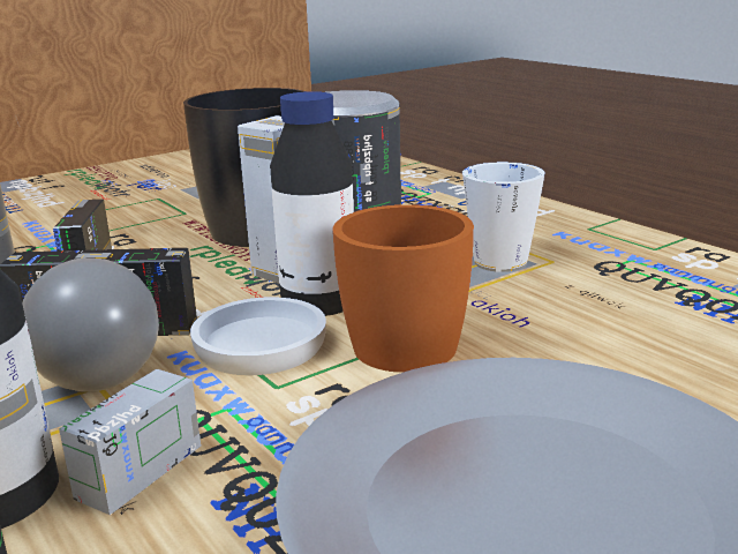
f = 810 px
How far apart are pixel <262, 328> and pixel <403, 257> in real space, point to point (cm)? 11.7
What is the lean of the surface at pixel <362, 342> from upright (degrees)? 11
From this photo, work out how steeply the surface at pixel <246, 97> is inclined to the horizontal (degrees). 90
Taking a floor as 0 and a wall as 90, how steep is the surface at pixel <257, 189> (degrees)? 90
